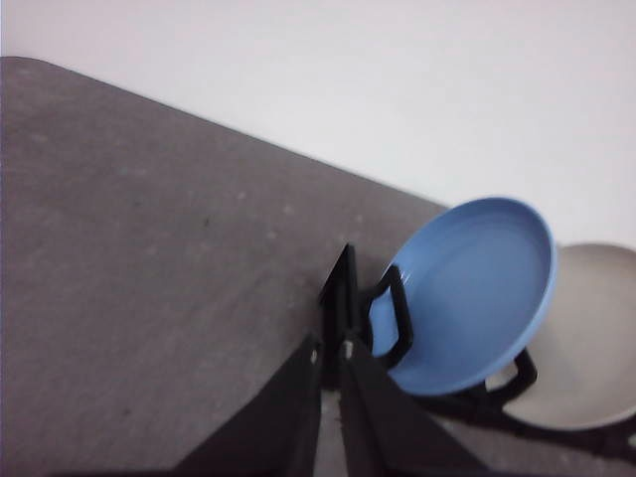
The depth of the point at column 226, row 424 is 0.080 m.
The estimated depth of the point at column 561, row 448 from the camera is 0.453 m.
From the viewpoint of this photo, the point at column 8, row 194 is 0.436 m away.
